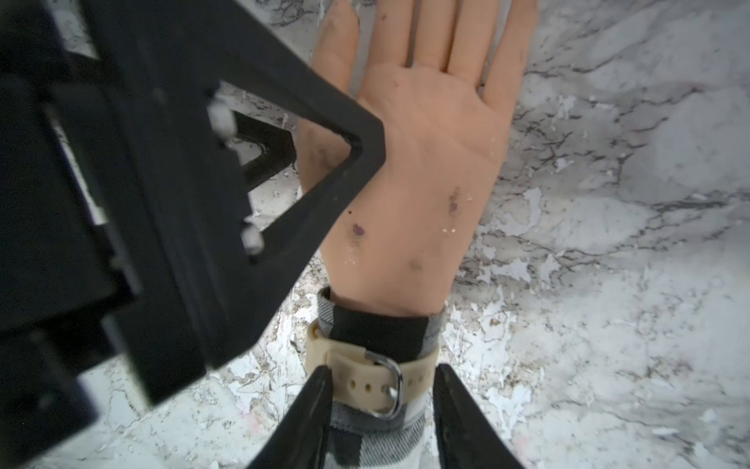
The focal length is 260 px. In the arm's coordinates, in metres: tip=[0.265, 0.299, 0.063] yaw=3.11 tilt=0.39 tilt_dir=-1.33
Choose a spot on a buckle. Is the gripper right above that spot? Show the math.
Buckle: pixel (391, 386)
Spot straight below the gripper: (388, 318)
Error right in the image ≈ 0.005 m
Error up in the image ≈ -0.001 m
Image right, in the arm's axes = (cos(yaw), sin(yaw)) = (cos(3.11), sin(3.11)) = (-1.000, 0.032)
Image up, in the arm's axes = (-sin(yaw), cos(yaw)) = (-0.032, -1.000)
Move = error right * image right + error up * image up = 0.005 * (-1.000, 0.032) + (-0.001) * (-0.032, -1.000) = (-0.005, 0.001) m
Goal = tip + move = (0.265, 0.299) + (-0.005, 0.001) = (0.260, 0.300) m
Length of the move = sqrt((-0.005)^2 + 0.001^2) = 0.005 m
Lined up (within 0.02 m)? 0.005 < 0.02, so yes
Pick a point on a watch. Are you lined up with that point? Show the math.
Watch: pixel (356, 381)
Spot straight below the gripper: (388, 318)
Error right in the image ≈ -0.007 m
Error up in the image ≈ 0.000 m
Image right, in the arm's axes = (cos(yaw), sin(yaw)) = (cos(3.11), sin(3.11)) = (-1.000, 0.032)
Image up, in the arm's axes = (-sin(yaw), cos(yaw)) = (-0.032, -1.000)
Move = error right * image right + error up * image up = -0.007 * (-1.000, 0.032) + 0.000 * (-0.032, -1.000) = (0.007, 0.000) m
Goal = tip + move = (0.265, 0.299) + (0.007, 0.000) = (0.272, 0.299) m
Length of the move = sqrt(0.007^2 + 0.000^2) = 0.007 m
Lined up (within 0.02 m)? 0.007 < 0.02, so yes
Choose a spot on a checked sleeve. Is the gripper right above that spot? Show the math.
Checked sleeve: pixel (377, 328)
Spot straight below the gripper: (388, 318)
Error right in the image ≈ -0.001 m
Error up in the image ≈ 0.016 m (as if seen from straight overhead; perspective puts the point's pixel below the landing spot)
Image right, in the arm's axes = (cos(yaw), sin(yaw)) = (cos(3.11), sin(3.11)) = (-1.000, 0.032)
Image up, in the arm's axes = (-sin(yaw), cos(yaw)) = (-0.032, -1.000)
Move = error right * image right + error up * image up = -0.001 * (-1.000, 0.032) + 0.016 * (-0.032, -1.000) = (0.000, -0.016) m
Goal = tip + move = (0.265, 0.299) + (0.000, -0.016) = (0.265, 0.283) m
Length of the move = sqrt(0.000^2 + (-0.016)^2) = 0.016 m
Lined up (within 0.02 m)? 0.016 < 0.02, so yes
